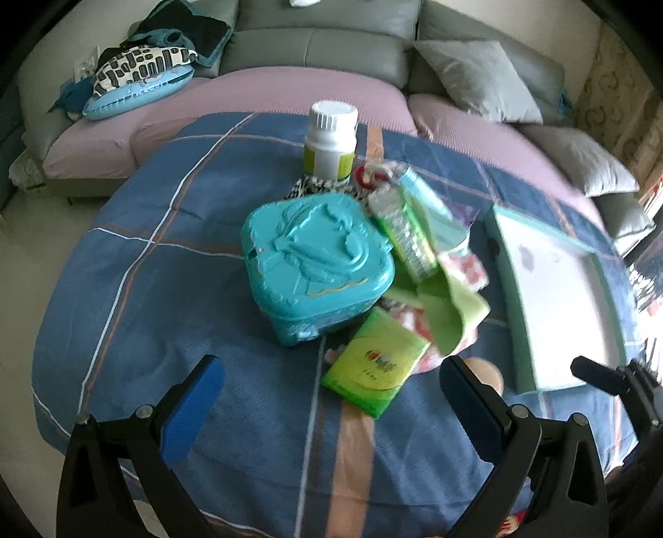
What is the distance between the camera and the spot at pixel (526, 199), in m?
0.350 m
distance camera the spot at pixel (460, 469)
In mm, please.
139 mm
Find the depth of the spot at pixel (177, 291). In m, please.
0.195 m
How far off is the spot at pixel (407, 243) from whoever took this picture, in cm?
15.9 cm
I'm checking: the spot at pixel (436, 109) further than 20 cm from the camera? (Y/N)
Y
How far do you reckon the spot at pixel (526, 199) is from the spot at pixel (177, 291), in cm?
54.9 cm
